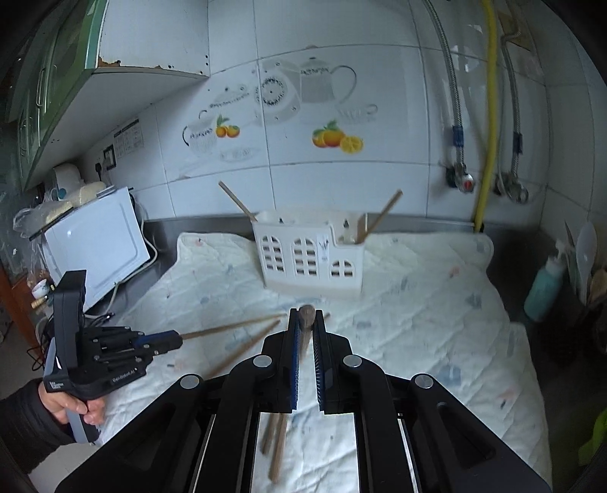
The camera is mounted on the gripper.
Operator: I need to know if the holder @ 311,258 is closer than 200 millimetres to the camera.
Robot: no
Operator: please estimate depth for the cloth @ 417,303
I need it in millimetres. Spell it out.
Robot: three hundred seventy-one millimetres
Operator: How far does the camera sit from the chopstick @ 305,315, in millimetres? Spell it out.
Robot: one hundred sixteen millimetres
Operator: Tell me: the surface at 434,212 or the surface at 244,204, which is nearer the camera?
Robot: the surface at 434,212
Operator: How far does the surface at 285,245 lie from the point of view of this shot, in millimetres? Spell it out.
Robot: three hundred ninety-one millimetres
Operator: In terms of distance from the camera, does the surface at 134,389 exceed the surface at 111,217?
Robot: no
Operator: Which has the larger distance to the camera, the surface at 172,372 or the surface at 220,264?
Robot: the surface at 220,264
